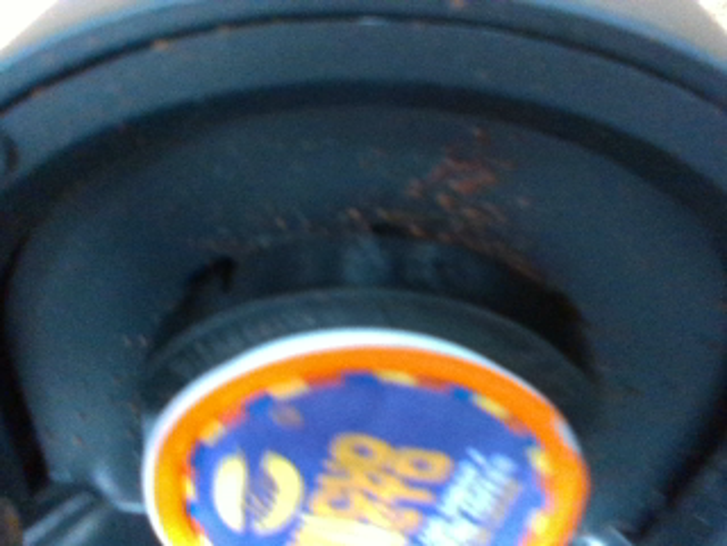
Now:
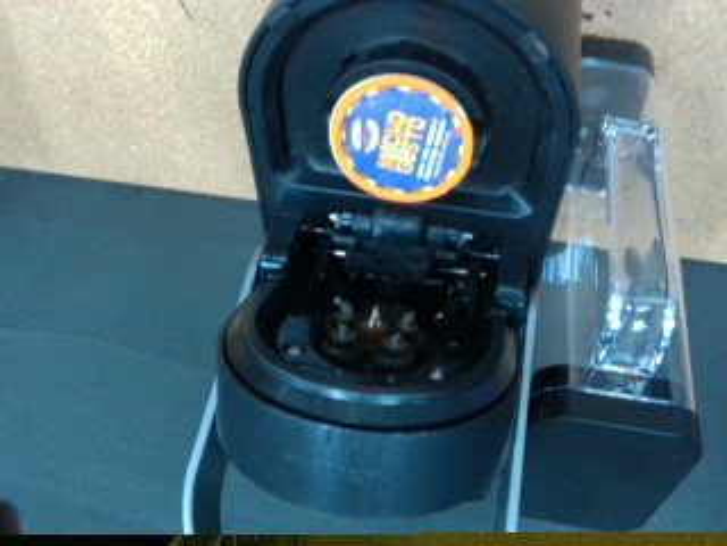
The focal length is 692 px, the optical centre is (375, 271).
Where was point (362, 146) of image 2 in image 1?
[246, 516]
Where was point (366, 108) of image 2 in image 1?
[266, 426]
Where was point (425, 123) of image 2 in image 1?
[447, 465]
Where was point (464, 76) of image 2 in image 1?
[552, 324]
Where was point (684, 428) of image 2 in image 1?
out of view
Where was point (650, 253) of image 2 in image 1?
out of view
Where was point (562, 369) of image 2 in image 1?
out of view
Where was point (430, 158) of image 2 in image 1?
[449, 542]
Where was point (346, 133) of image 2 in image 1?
[197, 485]
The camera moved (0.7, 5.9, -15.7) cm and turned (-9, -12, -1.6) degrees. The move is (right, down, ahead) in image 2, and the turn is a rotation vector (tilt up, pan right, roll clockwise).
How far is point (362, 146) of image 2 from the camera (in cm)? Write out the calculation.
Match in image 1: (246, 516)
Lens distortion: small
With the camera's turn undone = (246, 516) rotated by (9, 12, 1.6) degrees = (390, 394)
Disparity in y = 394 − 146 = 248 px
Pixels from centre = 394 − 271 = 123 px
Depth = (focal length × move down − pixels from centre × move ahead) ÷ disparity = (692 × 5.9 − 123 × (-15.7)) ÷ 248 = (4082.8 − (-1931.1)) ÷ 248 = 6013.9 ÷ 248 = 24.2 cm
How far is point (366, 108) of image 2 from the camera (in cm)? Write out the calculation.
Match in image 1: (266, 426)
Lens distortion: small
With the camera's turn undone = (266, 426) rotated by (9, 12, 1.6) degrees = (410, 312)
Disparity in y = 312 − 108 = 204 px
Pixels from centre = 312 − 271 = 41 px
Depth = (focal length × move down − pixels from centre × move ahead) ÷ disparity = (692 × 5.9 − 41 × (-15.7)) ÷ 204 = (4082.8 − (-643.7)) ÷ 204 = 4726.5 ÷ 204 = 23.2 cm
